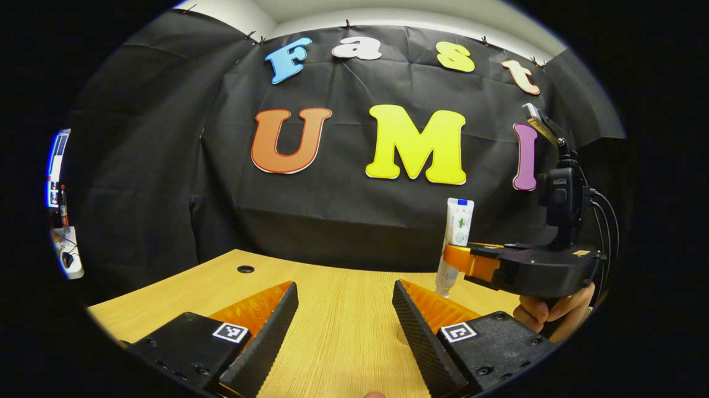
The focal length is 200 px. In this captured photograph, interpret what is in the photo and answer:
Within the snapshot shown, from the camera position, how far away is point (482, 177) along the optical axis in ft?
1.937

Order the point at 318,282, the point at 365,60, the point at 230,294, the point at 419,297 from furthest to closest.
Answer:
the point at 365,60
the point at 318,282
the point at 230,294
the point at 419,297

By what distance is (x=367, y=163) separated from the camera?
2.039ft

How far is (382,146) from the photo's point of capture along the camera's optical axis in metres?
0.616

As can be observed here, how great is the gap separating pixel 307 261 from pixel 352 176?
0.352m

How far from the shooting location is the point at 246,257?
0.550m

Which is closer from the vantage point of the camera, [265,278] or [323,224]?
[265,278]

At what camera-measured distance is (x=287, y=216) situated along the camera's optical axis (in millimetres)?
603

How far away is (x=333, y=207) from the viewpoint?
0.607 meters

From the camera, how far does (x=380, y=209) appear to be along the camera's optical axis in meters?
0.604

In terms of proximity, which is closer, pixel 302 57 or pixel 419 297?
pixel 419 297

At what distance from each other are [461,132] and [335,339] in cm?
76.7

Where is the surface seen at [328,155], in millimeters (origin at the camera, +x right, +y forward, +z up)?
(-83, 626, 160)

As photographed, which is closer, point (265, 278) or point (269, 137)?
point (265, 278)

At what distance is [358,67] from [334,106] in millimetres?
247

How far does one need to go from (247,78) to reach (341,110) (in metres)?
0.471

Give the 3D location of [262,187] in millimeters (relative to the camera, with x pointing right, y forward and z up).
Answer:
(-305, 607, 43)

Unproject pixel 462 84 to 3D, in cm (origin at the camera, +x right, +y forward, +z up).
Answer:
(46.1, 61.2, 55.4)

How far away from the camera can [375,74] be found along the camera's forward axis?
0.631 meters

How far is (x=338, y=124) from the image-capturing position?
2.086 feet

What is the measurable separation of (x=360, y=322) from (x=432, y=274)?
1.144ft

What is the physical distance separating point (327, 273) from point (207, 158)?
0.616 meters

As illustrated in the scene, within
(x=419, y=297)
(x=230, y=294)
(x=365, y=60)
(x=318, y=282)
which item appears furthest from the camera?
(x=365, y=60)
